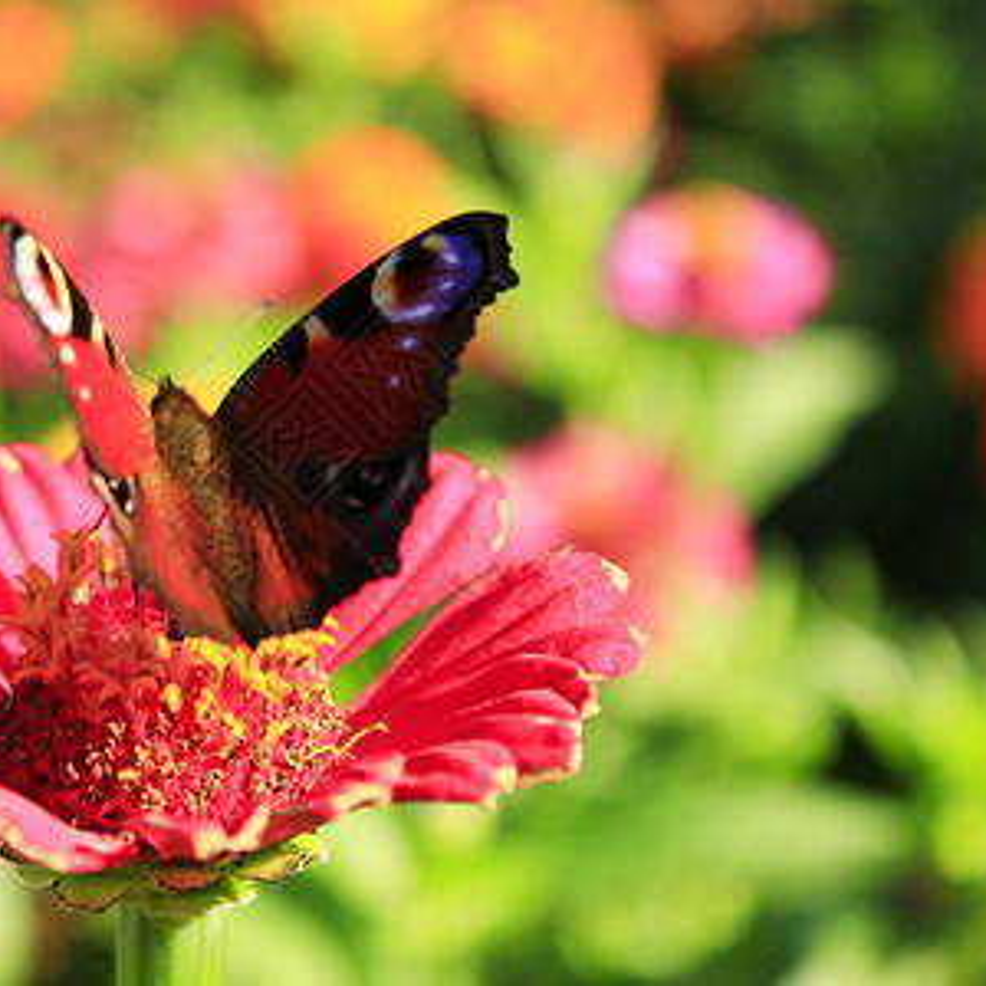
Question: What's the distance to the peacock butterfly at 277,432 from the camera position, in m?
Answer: 0.190 m

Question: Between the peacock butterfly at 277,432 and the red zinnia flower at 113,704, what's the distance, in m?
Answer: 0.023 m

